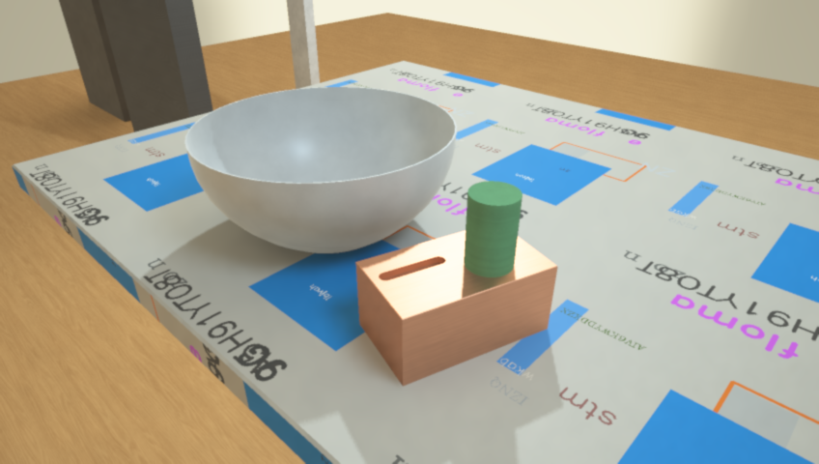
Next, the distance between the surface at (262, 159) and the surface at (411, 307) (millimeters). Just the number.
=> 290
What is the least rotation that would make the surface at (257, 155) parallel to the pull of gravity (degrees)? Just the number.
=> 33
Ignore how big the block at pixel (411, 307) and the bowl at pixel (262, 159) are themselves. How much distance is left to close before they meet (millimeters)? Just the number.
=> 39
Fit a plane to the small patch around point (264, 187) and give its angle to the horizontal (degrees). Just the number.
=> 88
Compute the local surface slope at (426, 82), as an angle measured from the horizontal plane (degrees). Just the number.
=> 0
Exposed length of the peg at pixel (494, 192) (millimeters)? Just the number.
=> 51
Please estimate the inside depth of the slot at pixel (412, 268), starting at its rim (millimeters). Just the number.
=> 5
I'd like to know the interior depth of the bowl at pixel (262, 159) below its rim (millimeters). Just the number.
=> 88
